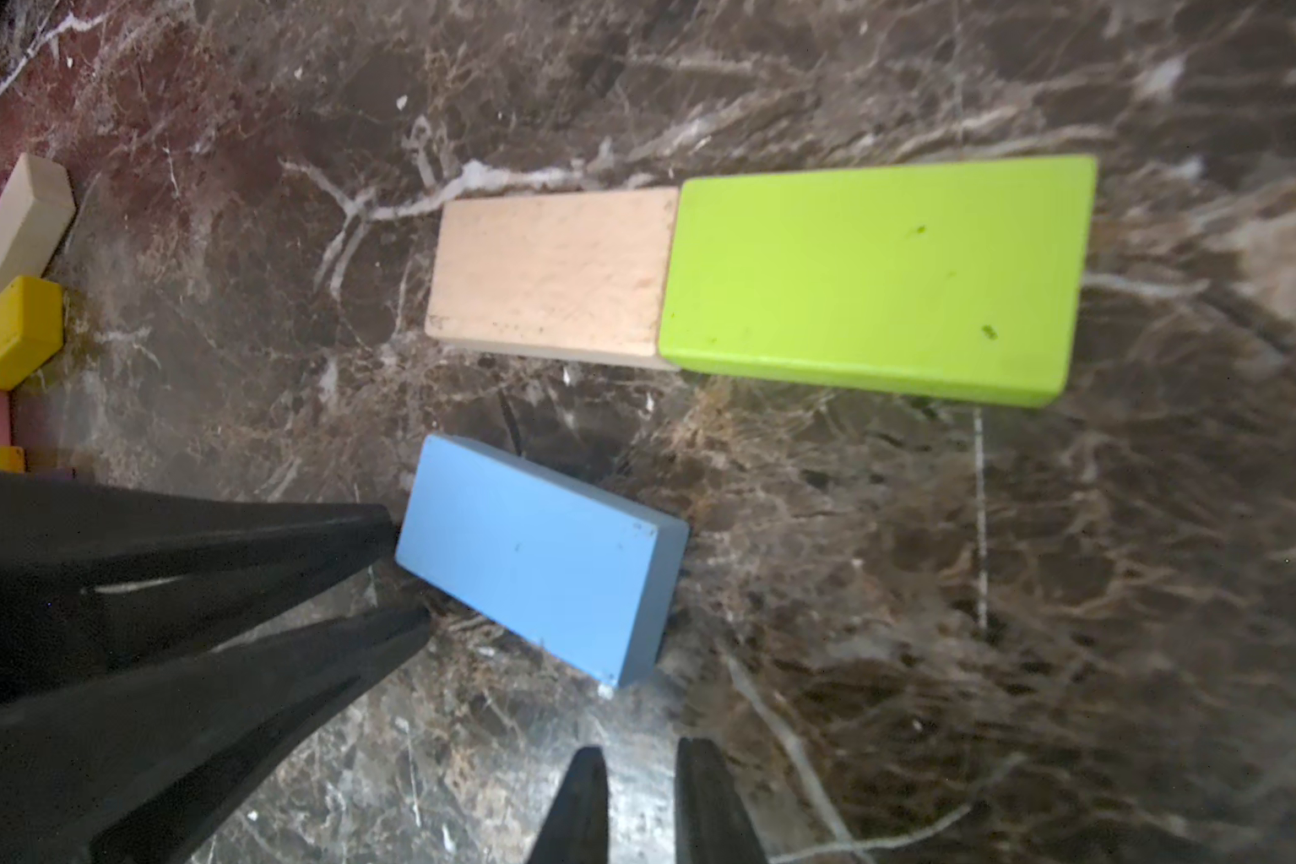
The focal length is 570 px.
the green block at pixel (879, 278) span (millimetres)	60
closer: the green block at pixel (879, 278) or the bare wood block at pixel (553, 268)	green block
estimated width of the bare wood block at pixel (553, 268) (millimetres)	31
